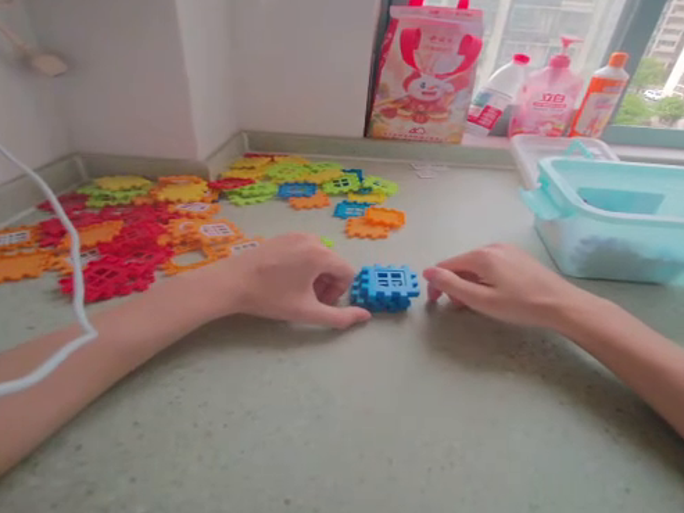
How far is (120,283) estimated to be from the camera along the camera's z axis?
444mm

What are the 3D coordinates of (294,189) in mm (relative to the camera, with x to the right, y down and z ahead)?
(-68, -125, 612)

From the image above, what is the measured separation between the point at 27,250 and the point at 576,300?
532 millimetres

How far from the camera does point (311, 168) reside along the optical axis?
67.1 cm

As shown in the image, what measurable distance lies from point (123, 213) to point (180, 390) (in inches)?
11.99

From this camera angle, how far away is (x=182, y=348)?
0.388 metres

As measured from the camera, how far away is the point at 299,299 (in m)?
0.381

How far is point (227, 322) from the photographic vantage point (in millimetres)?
403

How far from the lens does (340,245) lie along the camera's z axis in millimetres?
502

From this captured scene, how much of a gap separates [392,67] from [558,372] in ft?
1.856

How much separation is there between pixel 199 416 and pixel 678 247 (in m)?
0.451

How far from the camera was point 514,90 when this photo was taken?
68.0 centimetres

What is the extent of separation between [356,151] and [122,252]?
413mm

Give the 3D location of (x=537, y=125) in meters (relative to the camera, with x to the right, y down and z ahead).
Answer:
(0.349, -0.299, 0.687)

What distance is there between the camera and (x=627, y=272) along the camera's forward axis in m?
0.445

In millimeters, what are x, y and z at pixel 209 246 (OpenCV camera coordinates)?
(-142, -17, 497)

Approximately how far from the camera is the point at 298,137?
2.388ft
